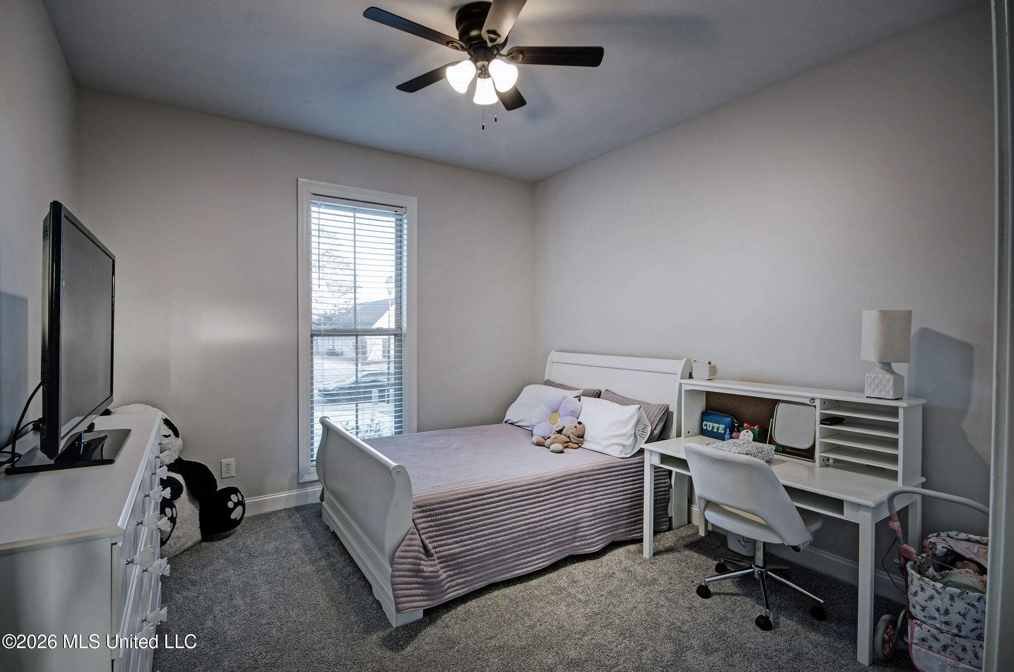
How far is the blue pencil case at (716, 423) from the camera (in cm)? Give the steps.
Endpoints: (701, 424), (735, 424)
Real size ~ 22.6 cm
Apparent size = 735 - 701 = 34 px
Focal length ~ 450 px
Distance from the camera = focal length * real size / apparent size = 450 * 22.6 / 34 = 299.1 cm
